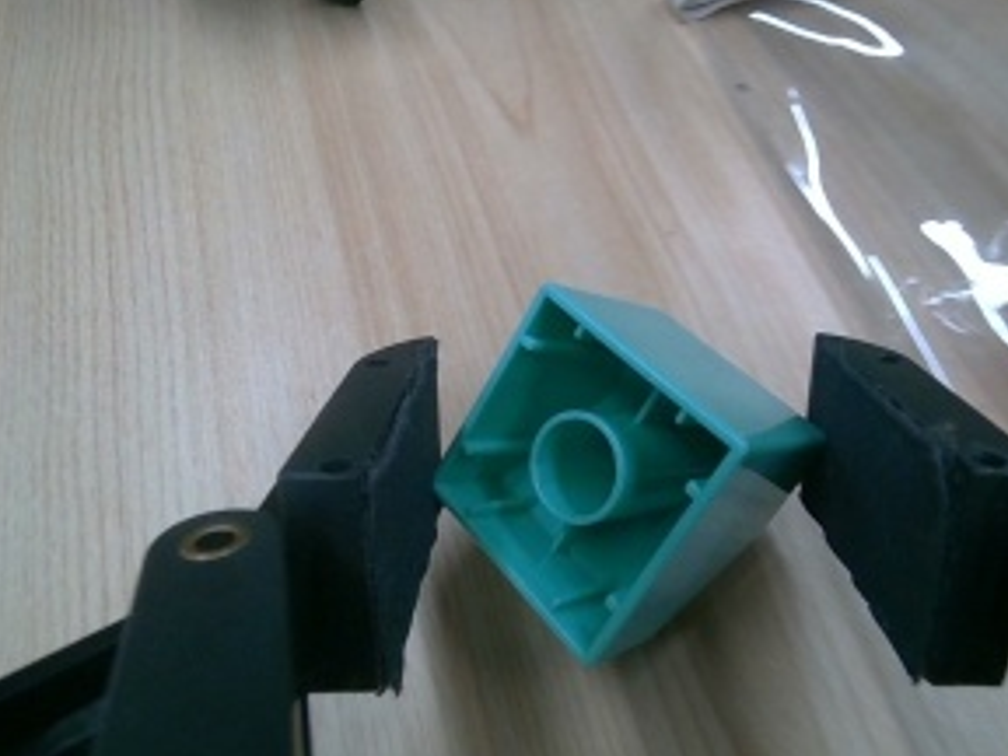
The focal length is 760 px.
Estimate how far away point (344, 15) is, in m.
0.180
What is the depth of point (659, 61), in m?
0.171
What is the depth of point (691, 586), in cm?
9.1
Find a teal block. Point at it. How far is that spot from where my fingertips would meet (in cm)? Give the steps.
Where the fingertips would meet: pixel (619, 385), depth ≈ 11.2 cm
Teal block: pixel (659, 432), depth ≈ 8.4 cm
Ahead = object depth - fingertip depth = 8.4 - 11.2 = -2.8 cm
Right of the fingertips ≈ 0.2 cm
Down from the fingertips ≈ 0.4 cm
Straight-line distance = √(ahead² + right² + down²) = √((-2.8)² + 0.2² + 0.4²) = 2.8 cm
